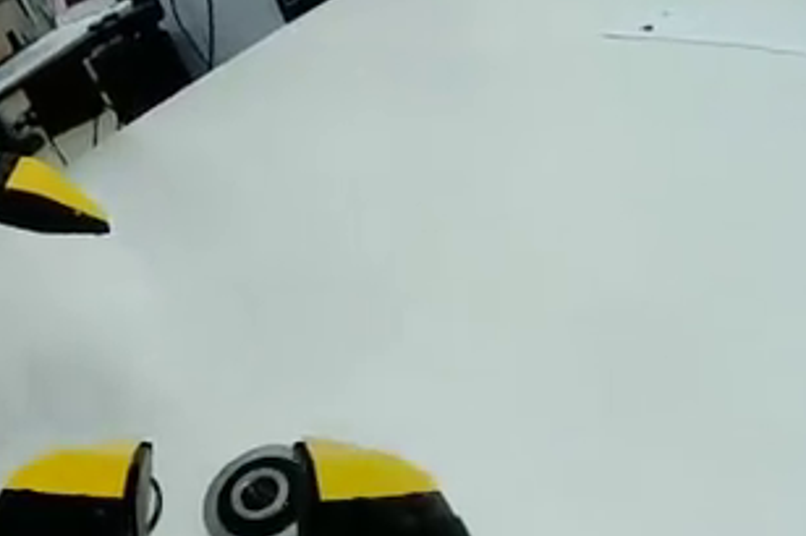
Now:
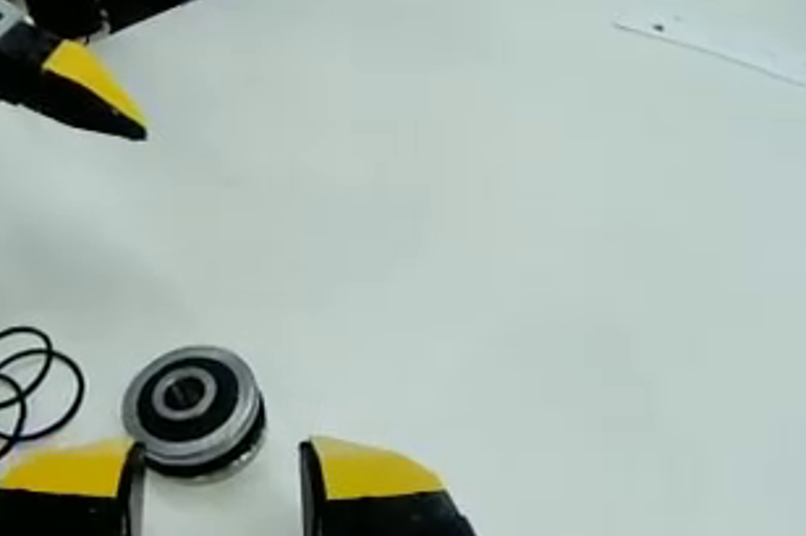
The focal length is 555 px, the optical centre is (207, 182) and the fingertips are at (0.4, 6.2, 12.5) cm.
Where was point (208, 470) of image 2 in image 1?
out of view
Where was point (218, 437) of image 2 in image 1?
[291, 532]
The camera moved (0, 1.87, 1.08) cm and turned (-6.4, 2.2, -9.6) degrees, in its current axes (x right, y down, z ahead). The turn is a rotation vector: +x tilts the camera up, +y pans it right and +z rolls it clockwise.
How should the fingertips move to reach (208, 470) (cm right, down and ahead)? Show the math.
Match in image 1: out of view, so can't triangulate
Depth ≈ 14.3 cm
Right of the camera ≈ 0.0 cm
Down from the camera ≈ 8.2 cm
Offset = (right, down, depth) - fingertips = (0.0, 8.2, 14.3) - (0.4, 6.2, 12.5) = (-0.4, 2.0, 1.8) cm
Is that point where the fingertips would close? no
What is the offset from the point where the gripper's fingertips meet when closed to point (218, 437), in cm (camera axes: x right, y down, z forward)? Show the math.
Match in image 1: (291, 532)
Lens distortion: too large to triangulate
Depth ≈ 14.2 cm
Right of the camera ≈ 0.3 cm
Down from the camera ≈ 7.1 cm
Offset = (right, down, depth) - fingertips = (0.3, 7.1, 14.2) - (0.4, 6.2, 12.5) = (-0.1, 0.9, 1.7) cm
Is that point where the fingertips would close? no
